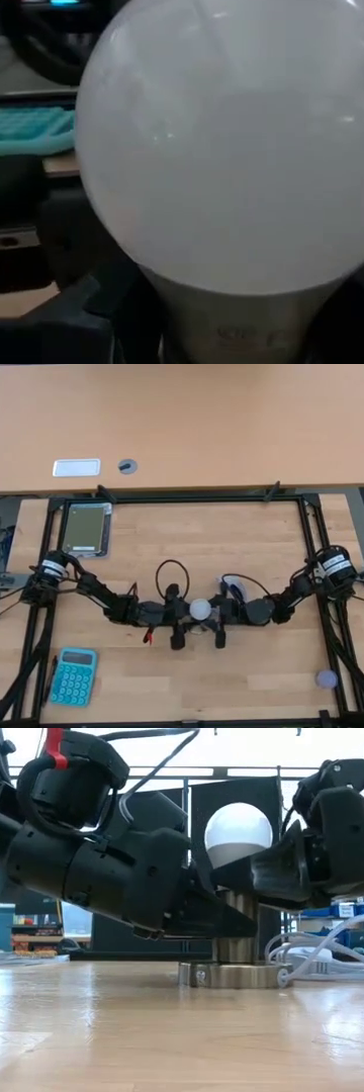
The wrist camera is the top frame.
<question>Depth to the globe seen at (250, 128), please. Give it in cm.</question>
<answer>It's 5.6 centimeters away.</answer>
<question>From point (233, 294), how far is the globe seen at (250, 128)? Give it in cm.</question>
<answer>That's roughly 2.6 centimeters.</answer>
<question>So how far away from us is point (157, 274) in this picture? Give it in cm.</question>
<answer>About 6.5 centimeters.</answer>
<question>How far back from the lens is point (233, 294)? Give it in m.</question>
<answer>It's 0.061 meters away.</answer>
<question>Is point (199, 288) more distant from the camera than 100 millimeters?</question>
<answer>no</answer>
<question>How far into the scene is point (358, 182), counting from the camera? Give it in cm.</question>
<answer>About 5.8 centimeters.</answer>
